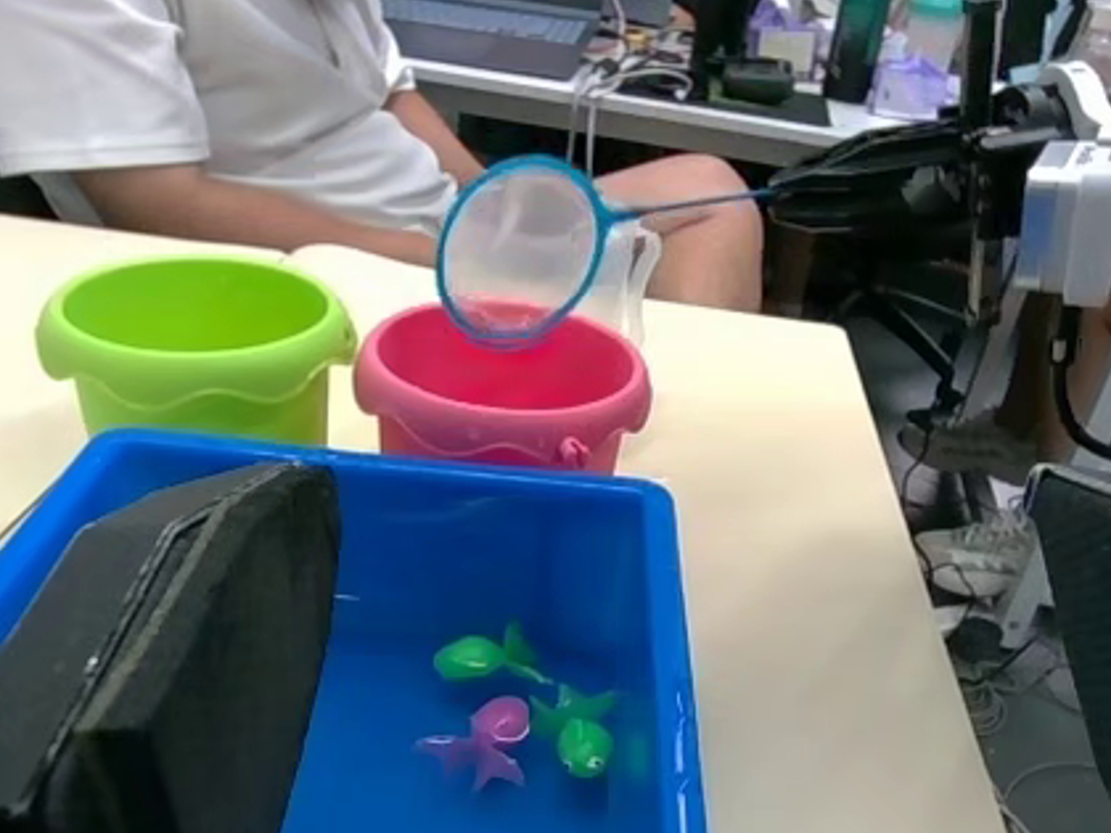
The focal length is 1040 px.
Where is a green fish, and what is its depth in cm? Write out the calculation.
Pixel: (469, 657)
Edges: (437, 653), (533, 653)
Apparent size = 533 - 437 = 96 px
True size: about 3.2 cm
Distance = focal length * true size / apparent size = 1040 * 3.2 / 96 = 34.7 cm
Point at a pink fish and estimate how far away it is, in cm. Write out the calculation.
Pixel: (503, 720)
Edges: (425, 751), (522, 739)
Apparent size = sqrt((522 - 425)^2 + (751 - 739)^2) = 98 px
True size: about 2.9 cm
Distance = focal length * true size / apparent size = 1040 * 2.9 / 98 = 30.8 cm
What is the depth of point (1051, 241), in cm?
31.8
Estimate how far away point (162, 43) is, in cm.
80.2
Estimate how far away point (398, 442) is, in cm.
37.0
